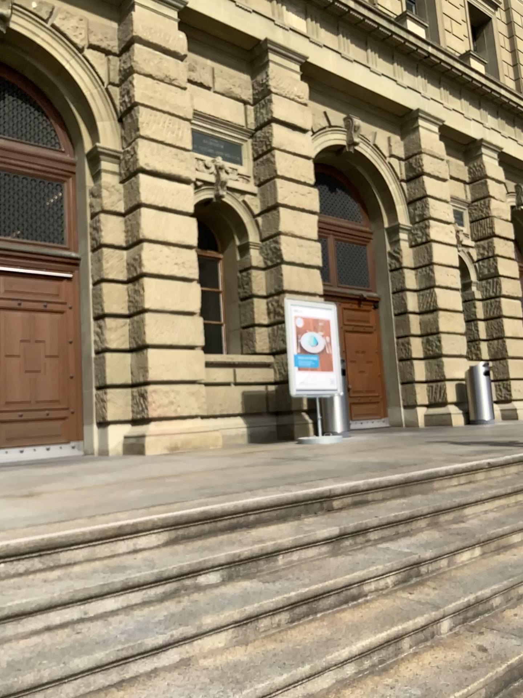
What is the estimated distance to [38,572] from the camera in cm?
231

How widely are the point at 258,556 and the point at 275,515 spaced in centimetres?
44

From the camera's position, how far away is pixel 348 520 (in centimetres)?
329

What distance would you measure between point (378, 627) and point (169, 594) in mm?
851

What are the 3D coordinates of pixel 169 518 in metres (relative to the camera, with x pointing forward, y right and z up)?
(2.90, -0.45, -0.87)

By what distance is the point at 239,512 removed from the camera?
3.12 m

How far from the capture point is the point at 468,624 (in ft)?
8.36

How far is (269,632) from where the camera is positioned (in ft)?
7.52

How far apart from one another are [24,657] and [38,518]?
848mm

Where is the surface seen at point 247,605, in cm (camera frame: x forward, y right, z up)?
(233, -5, -105)

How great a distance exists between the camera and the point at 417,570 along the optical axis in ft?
9.65

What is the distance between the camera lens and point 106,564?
244 centimetres

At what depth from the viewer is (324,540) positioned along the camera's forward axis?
309 centimetres

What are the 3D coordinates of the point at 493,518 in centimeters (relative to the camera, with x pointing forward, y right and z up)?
(367, 146, -110)

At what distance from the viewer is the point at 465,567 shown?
9.94ft
